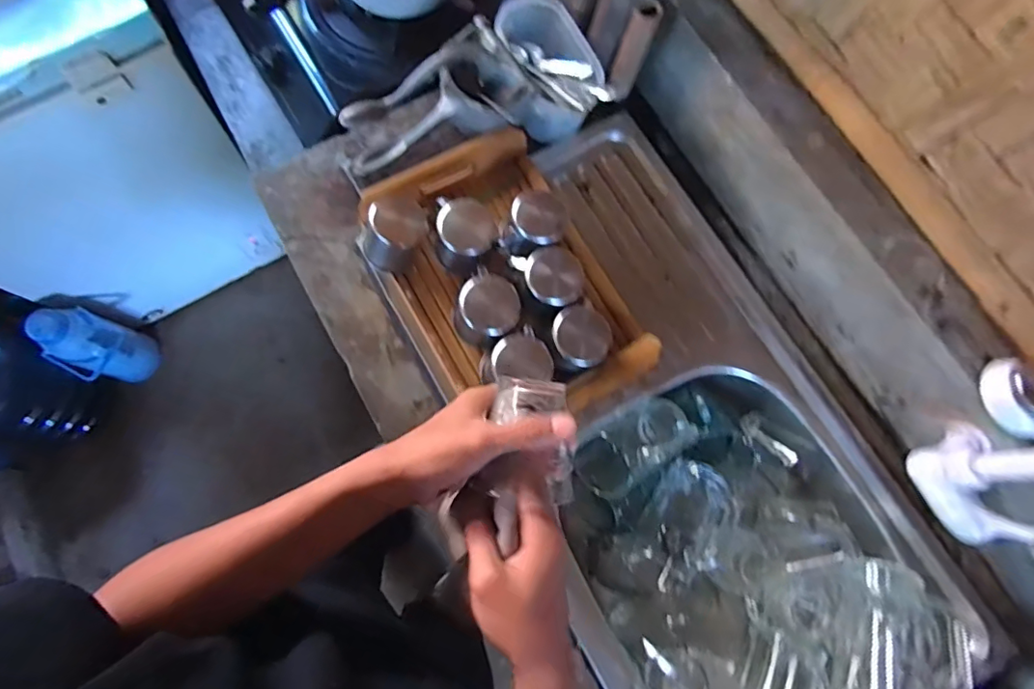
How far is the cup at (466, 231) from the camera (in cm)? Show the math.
Edge pixels: (466, 197), (466, 275)
Real span ~ 9.1 cm
Span in the image = 275 - 197 = 78 px
Focal length ~ 540 px
Distance = focal length * real span / span in the image = 540 * 9.1 / 78 = 63.0 cm
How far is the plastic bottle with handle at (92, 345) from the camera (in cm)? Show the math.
Edge pixels: (25, 318), (155, 371)
Real span ~ 34.4 cm
Span in the image = sqrt((155 - 25)**2 + (371 - 318)**2) = 140 px
Distance = focal length * real span / span in the image = 540 * 34.4 / 140 = 132.7 cm
